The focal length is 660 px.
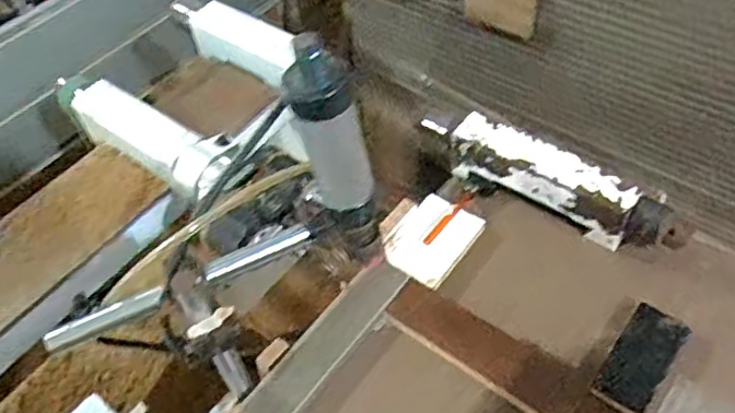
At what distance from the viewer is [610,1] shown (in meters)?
1.00

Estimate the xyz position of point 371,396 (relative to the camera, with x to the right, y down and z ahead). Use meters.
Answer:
(0.004, 0.175, 0.608)

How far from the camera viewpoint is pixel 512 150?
0.70 m

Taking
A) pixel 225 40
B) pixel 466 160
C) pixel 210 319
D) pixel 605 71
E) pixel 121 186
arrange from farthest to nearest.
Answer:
1. pixel 605 71
2. pixel 225 40
3. pixel 121 186
4. pixel 466 160
5. pixel 210 319

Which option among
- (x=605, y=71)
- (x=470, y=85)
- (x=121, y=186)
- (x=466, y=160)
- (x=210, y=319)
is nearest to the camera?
(x=210, y=319)

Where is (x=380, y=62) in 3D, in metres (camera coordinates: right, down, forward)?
(0.025, -0.290, 1.334)

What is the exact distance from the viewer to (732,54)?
3.032ft

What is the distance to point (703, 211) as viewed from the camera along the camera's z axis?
1100 mm

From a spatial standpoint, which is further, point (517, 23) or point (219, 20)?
point (517, 23)

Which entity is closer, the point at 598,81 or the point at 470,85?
the point at 598,81

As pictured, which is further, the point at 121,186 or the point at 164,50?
the point at 164,50

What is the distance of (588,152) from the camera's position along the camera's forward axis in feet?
3.86

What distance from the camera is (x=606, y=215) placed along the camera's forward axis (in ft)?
2.17

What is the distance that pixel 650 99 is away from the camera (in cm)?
105.0

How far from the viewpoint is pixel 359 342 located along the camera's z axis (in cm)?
62.3

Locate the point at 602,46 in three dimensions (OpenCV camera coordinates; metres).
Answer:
(0.371, -0.254, 1.046)

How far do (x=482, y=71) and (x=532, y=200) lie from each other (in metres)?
0.55

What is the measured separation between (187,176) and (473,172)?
12.86 inches

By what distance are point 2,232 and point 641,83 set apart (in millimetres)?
932

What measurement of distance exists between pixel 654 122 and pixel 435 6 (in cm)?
42.3

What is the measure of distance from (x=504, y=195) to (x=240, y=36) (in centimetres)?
46.8

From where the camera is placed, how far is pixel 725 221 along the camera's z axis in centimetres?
108.6

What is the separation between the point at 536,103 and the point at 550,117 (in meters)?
0.04
